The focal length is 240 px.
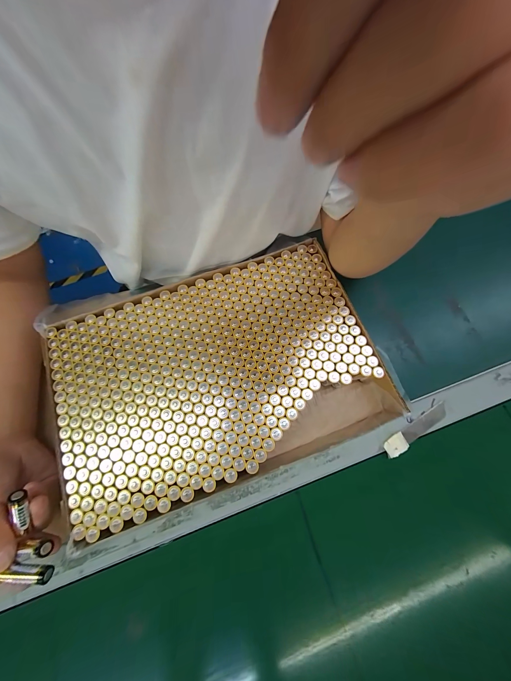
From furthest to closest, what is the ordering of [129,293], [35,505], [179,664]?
[179,664] > [129,293] > [35,505]

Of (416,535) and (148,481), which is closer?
(148,481)

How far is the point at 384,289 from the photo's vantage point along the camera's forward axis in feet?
1.206

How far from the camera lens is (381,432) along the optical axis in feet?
1.030

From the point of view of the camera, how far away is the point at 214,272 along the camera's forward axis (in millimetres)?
330

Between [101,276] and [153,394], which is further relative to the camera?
[101,276]

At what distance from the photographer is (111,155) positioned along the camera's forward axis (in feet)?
0.593

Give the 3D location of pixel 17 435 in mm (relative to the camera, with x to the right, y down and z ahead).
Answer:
(-274, 110, 281)

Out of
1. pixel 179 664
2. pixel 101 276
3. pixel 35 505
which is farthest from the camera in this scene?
pixel 101 276

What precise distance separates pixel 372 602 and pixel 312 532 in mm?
150

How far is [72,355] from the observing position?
0.300 metres

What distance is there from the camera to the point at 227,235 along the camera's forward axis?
10.90 inches

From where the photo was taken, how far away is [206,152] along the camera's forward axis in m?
0.191

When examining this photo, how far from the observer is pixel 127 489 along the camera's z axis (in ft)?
0.838

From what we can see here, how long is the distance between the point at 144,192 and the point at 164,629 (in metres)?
0.729

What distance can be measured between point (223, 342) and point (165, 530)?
23.2cm

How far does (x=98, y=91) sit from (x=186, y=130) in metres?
0.053

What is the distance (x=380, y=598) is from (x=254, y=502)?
0.401 metres

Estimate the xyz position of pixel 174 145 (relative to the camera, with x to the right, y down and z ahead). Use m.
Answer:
(-0.060, -0.145, 0.182)

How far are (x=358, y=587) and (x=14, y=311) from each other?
2.542 ft

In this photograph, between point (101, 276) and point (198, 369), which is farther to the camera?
point (101, 276)

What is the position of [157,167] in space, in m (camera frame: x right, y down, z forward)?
(-0.077, -0.136, 0.192)

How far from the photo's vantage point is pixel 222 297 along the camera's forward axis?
32.1cm
